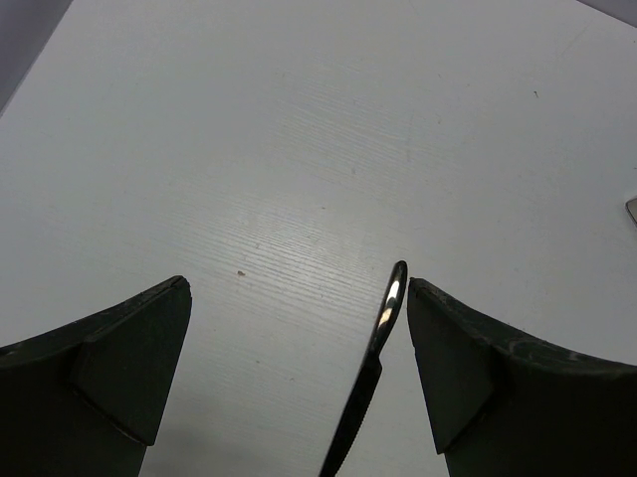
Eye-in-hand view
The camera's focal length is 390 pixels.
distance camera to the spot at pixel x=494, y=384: 8 cm
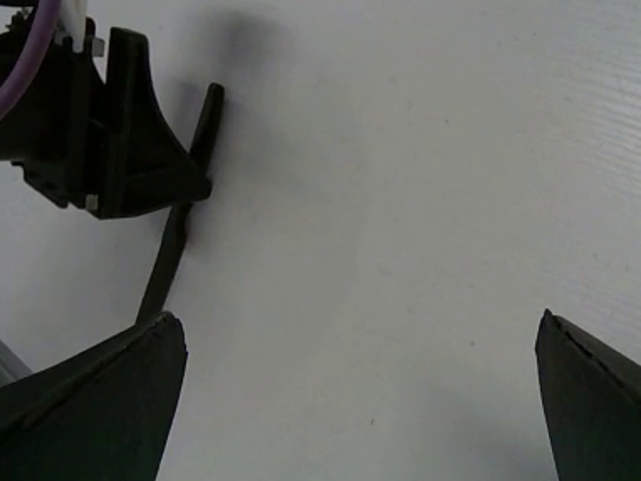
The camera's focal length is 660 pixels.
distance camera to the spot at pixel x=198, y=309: 43 cm
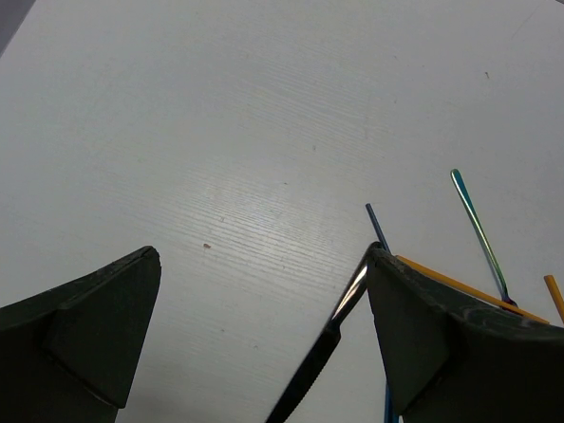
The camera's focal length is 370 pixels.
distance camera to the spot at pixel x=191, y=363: 33 cm
